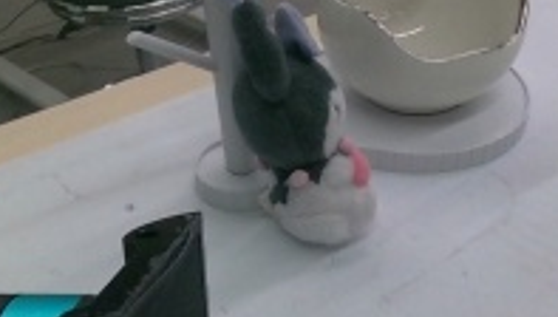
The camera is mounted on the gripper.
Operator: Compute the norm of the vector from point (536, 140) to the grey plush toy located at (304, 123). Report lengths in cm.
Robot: The distance is about 19.8 centimeters.
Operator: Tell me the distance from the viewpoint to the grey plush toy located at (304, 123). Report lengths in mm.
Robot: About 295 millimeters.
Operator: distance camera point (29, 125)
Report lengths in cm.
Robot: I'd say 48.3 centimeters.
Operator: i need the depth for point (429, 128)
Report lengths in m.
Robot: Maybe 0.401 meters.
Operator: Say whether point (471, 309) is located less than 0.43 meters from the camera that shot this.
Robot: yes
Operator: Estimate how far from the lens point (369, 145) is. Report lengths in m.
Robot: The depth is 0.386 meters.
